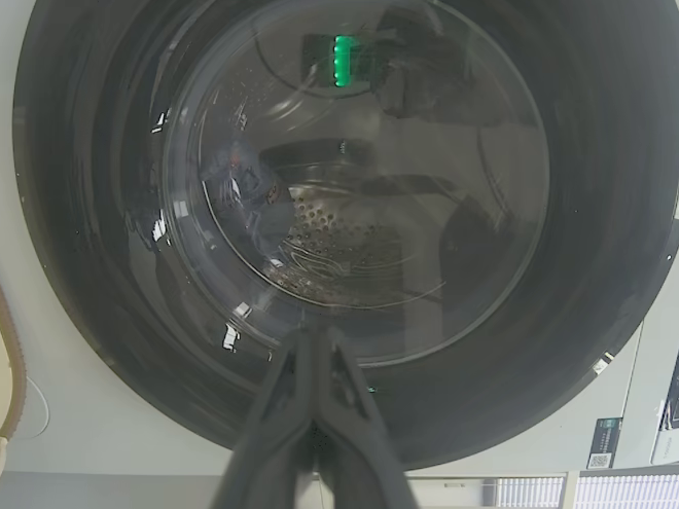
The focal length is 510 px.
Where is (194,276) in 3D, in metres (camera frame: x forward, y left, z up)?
(0.395, 0.115, -0.018)

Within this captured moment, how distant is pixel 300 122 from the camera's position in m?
0.368

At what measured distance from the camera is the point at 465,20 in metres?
0.322

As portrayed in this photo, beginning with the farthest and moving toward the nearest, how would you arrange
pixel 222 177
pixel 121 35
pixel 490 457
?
pixel 490 457, pixel 222 177, pixel 121 35

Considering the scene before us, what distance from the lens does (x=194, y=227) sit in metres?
0.392

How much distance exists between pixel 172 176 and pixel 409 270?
0.196 m

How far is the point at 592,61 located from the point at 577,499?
1306 millimetres

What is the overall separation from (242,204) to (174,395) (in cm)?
16.4

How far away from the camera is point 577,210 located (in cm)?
34.2

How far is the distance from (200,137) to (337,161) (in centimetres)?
10.3

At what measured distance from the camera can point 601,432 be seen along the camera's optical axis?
1.466ft

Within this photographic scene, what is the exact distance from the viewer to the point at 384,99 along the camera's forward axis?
35.6 centimetres

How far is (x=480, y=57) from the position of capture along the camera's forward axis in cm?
33.2

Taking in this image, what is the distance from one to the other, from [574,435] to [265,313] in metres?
0.297

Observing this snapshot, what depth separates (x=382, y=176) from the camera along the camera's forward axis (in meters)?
0.378

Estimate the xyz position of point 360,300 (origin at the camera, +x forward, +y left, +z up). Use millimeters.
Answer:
(413, -18, -39)

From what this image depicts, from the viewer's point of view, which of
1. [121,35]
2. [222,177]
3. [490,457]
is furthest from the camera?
[490,457]

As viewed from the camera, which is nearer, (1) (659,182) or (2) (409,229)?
(1) (659,182)

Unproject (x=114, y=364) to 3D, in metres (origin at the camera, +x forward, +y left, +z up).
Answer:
(0.389, 0.177, -0.087)

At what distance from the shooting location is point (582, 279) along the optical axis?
35.3cm

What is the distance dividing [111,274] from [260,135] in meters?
0.153

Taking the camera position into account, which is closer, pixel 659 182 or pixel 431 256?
pixel 659 182

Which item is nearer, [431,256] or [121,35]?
[121,35]
